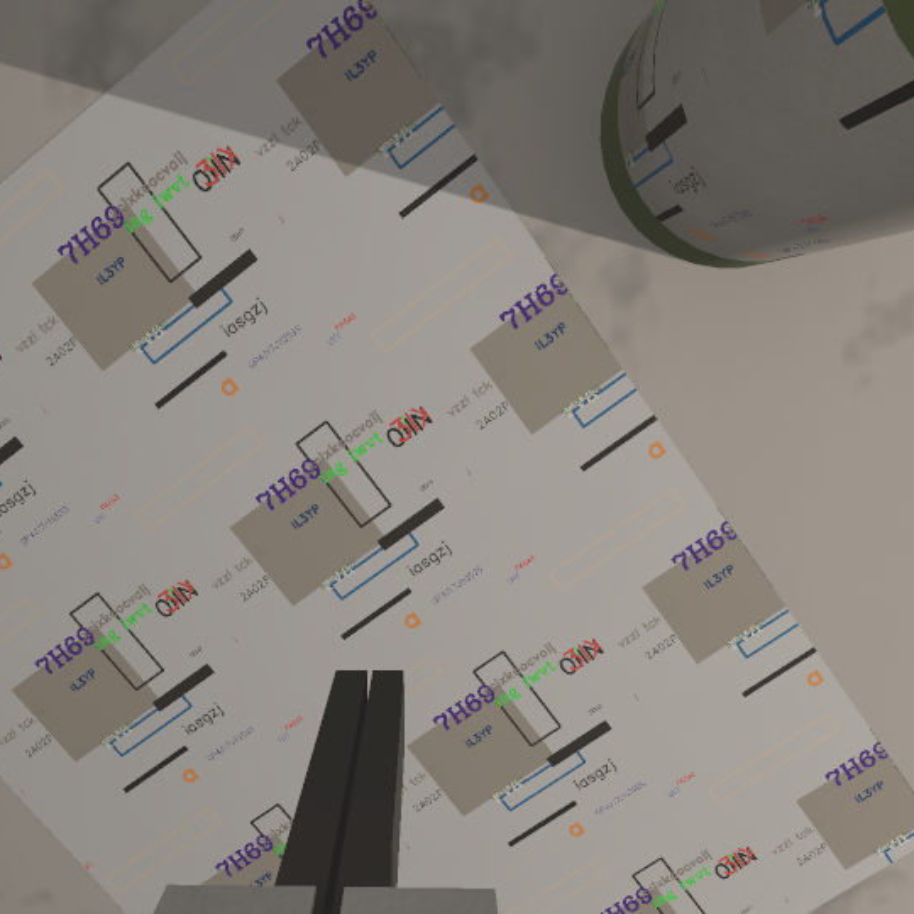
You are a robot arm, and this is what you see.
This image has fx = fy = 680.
How far must I translate sideways so my jaws align with the sheet of paper at (307, 488)? No need to be exact. left: 2 centimetres
how far forward must the claw go to be level with the sheet of paper at (307, 488)
No need to be exact. 6 centimetres
Side offset from my fingertips to point (280, 126)? No need to be exact. left: 3 centimetres
Vertical misalignment, gripper frame, to the sheet of paper at (307, 488): how much and which way? No need to be exact. up: 3 centimetres
For the fingers to point straight at point (640, 263), how much horizontal and vertical travel is needed? No need to be exact. right: 6 centimetres, then up: 9 centimetres
If I want the fingers aimed exactly at point (574, 249), how do I shift them without going forward? No need to be exact. right: 5 centimetres, then up: 9 centimetres
What is the depth gap between the gripper fingertips and point (280, 126), along the approach direction only? No need to be exact. 6 centimetres
How far is point (280, 126) displaced vertically from the end effector's aim, in the end effector frame? No need to be exact. up: 12 centimetres
